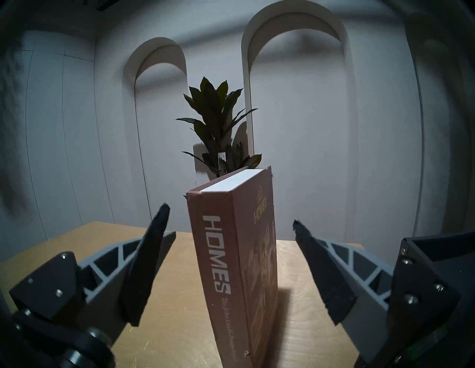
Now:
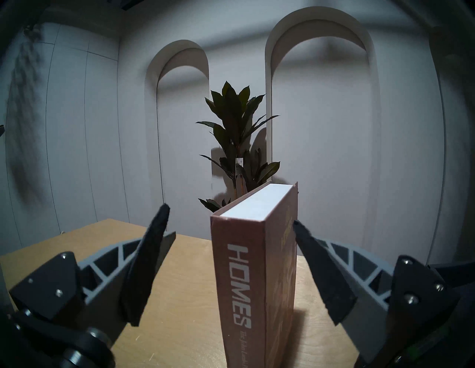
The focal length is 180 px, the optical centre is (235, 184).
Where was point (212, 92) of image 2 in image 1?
[190, 88]
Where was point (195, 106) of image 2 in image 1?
[174, 103]
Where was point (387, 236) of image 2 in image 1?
[368, 219]
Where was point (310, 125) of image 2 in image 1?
[288, 117]
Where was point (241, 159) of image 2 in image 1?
[224, 154]
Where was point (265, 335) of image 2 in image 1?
[243, 299]
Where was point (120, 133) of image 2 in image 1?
[99, 135]
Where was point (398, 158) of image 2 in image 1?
[375, 144]
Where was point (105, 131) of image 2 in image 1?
[84, 134]
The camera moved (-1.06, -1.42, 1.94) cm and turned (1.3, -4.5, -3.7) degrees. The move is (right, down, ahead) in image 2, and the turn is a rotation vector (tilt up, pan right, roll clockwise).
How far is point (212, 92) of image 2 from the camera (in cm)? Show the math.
Match in image 1: (190, 88)
Lens distortion: small
Without the rotation = (190, 88) rotated by (-1.3, 4.5, 3.7) degrees = (211, 92)
Disparity in x = 211 - 212 = -1 px, too small to triangulate
Depth by eye: about 110.2 cm
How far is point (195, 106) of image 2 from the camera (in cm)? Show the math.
Match in image 1: (174, 103)
Lens distortion: small
Without the rotation = (174, 103) rotated by (-1.3, 4.5, 3.7) degrees = (195, 106)
Disparity in x = 195 - 195 = 0 px, too small to triangulate
Depth by eye: about 176.3 cm
